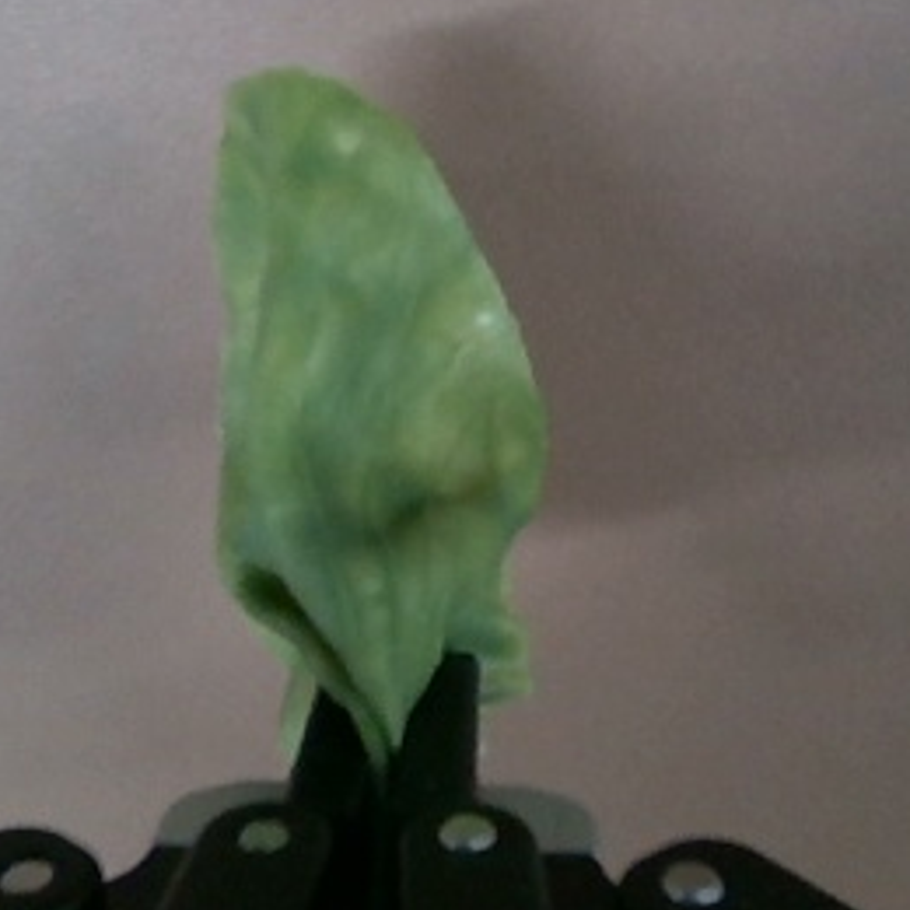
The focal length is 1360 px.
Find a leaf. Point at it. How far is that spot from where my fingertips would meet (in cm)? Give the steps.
Where the fingertips would meet: pixel (398, 773), depth ≈ 16.4 cm
Leaf: pixel (376, 456), depth ≈ 15.8 cm
Forward = object depth - fingertip depth = 15.8 - 16.4 = -0.6 cm
Right of the fingertips ≈ -0.2 cm
Down from the fingertips ≈ -3.9 cm
Distance = √(forward² + right² + down²) = √((-0.6)² + (-0.2)² + (-3.9)²) = 4.0 cm
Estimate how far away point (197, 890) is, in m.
0.115
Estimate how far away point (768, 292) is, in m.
0.247
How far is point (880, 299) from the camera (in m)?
0.248
